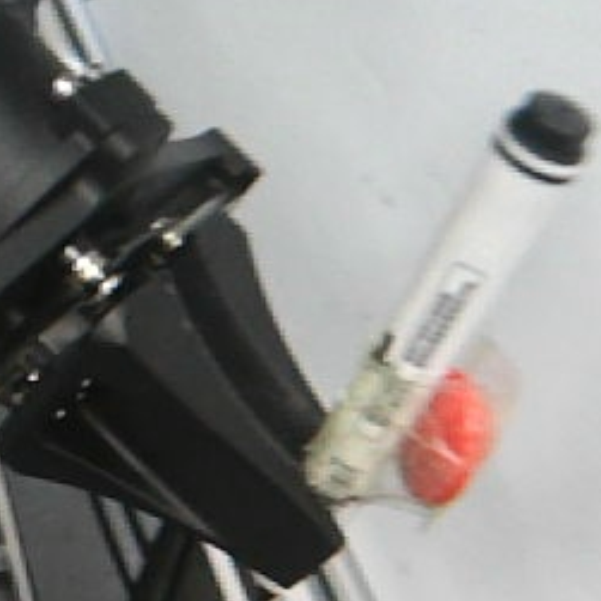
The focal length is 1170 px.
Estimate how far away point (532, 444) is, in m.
0.374
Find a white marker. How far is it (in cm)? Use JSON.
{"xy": [535, 159], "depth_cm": 19.1}
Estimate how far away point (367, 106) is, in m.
0.453
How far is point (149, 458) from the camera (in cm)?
24.0
